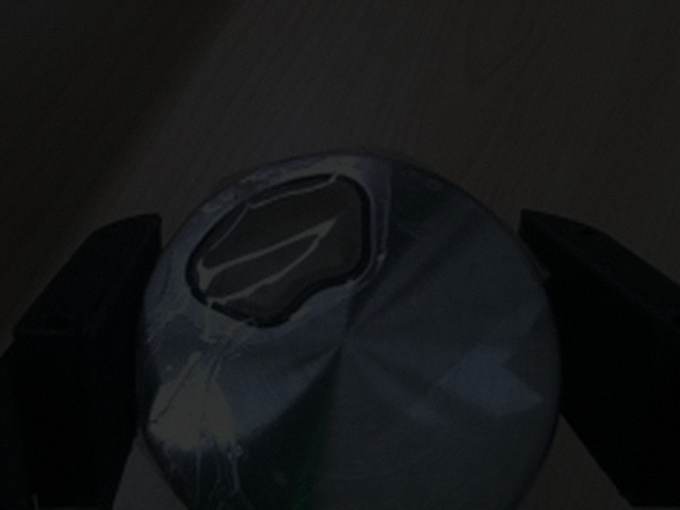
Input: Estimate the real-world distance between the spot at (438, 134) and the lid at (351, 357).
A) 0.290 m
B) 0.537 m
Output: A
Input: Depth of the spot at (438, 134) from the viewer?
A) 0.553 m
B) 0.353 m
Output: B
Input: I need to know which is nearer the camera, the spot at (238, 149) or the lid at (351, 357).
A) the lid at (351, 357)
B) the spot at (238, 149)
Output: A
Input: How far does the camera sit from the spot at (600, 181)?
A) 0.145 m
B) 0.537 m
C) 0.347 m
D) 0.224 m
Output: C
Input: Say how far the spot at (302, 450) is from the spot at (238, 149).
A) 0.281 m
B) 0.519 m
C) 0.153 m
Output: A
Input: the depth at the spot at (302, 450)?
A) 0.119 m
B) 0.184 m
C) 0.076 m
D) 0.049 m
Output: C
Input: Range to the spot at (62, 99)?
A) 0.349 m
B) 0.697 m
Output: A
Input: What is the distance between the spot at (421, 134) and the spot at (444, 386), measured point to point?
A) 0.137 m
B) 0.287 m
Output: B
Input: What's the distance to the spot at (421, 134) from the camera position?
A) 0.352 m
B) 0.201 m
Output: A
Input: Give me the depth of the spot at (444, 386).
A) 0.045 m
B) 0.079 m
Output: B
